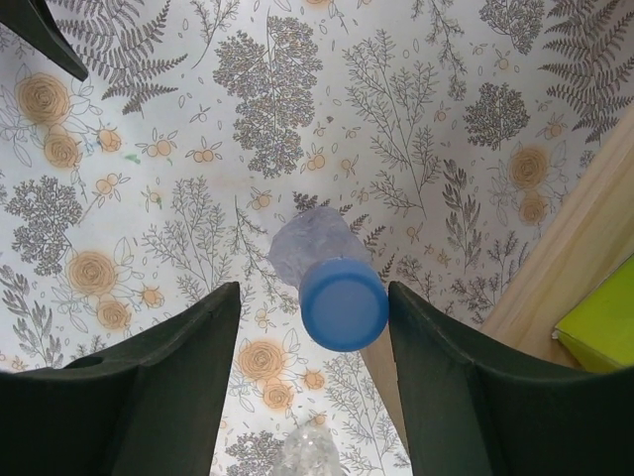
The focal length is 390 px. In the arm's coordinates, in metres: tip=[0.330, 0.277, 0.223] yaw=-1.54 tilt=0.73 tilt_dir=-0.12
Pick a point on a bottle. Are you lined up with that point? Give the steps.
Bottle: at (340, 285)
Going straight down, the gripper lands at: (313, 292)
Gap right in the picture ≈ 0.008 m
Gap up in the picture ≈ 0.006 m
Picture right, in the arm's axes = (cos(yaw), sin(yaw)) = (cos(-1.54), sin(-1.54)) = (0.031, -1.000)
Picture up, in the arm's axes = (-sin(yaw), cos(yaw)) = (1.000, 0.031)
Move = gap right × picture right + gap up × picture up = 0.008 × (0.031, -1.000) + 0.006 × (1.000, 0.031) = (0.006, -0.008) m
Target = tip + move = (0.330, 0.277) + (0.006, -0.008) = (0.336, 0.269) m
Length of the move = √(0.006² + (-0.008)²) = 0.010 m
Lined up (within 0.02 m)? 0.010 < 0.02, so yes
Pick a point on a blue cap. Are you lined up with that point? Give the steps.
Blue cap: at (344, 306)
Going straight down, the gripper lands at: (313, 292)
Gap right in the picture ≈ 0.010 m
Gap up in the picture ≈ -0.002 m
Picture right, in the arm's axes = (cos(yaw), sin(yaw)) = (cos(-1.54), sin(-1.54)) = (0.031, -1.000)
Picture up, in the arm's axes = (-sin(yaw), cos(yaw)) = (1.000, 0.031)
Move = gap right × picture right + gap up × picture up = 0.010 × (0.031, -1.000) + (-0.002) × (1.000, 0.031) = (-0.002, -0.010) m
Target = tip + move = (0.330, 0.277) + (-0.002, -0.010) = (0.328, 0.267) m
Length of the move = √((-0.002)² + (-0.010)²) = 0.010 m
Lined up (within 0.02 m)? 0.010 < 0.02, so yes
